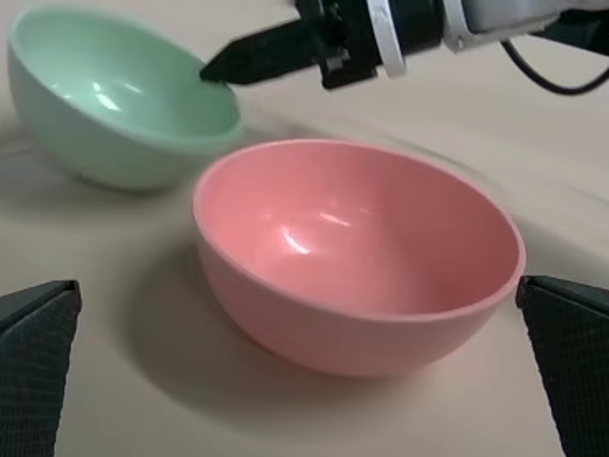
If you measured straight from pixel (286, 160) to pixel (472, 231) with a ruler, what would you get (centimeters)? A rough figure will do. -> Close to 9 cm.
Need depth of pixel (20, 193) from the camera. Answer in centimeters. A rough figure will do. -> I'd estimate 35 cm.
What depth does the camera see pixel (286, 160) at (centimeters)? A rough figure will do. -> Around 32 cm.
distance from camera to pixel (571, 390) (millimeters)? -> Looks like 90 mm.
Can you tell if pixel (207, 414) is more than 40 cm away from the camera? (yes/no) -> no
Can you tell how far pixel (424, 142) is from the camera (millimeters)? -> About 485 mm from the camera.
